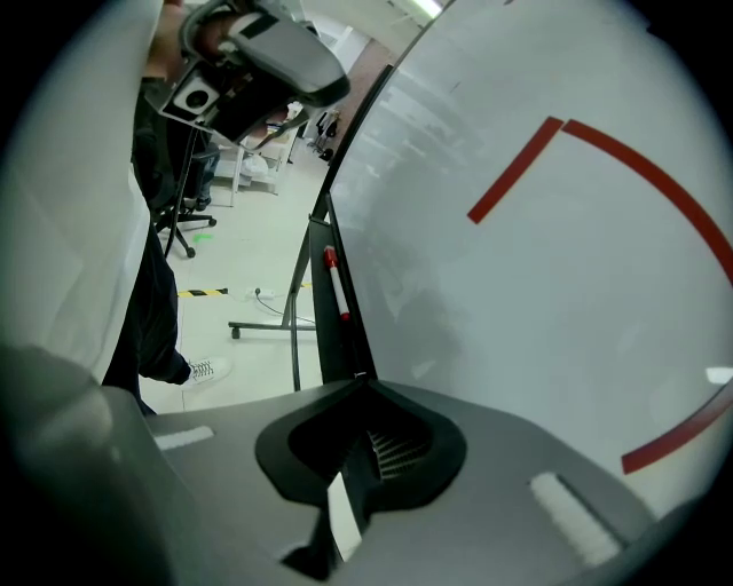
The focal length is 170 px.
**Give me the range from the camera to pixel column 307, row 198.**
It's roughly 192.0 centimeters from the lens.

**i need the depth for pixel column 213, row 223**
104.4 centimeters or so.

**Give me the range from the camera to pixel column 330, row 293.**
Its depth is about 19.5 centimeters.

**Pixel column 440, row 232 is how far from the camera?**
Depth: 10.6 centimeters.

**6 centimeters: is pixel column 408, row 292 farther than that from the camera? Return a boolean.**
true

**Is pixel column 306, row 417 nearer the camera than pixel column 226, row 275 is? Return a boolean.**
true

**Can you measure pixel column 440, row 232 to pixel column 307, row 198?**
That's roughly 227.4 centimeters.

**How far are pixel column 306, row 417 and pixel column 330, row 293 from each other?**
About 14.6 centimeters, straight-line.

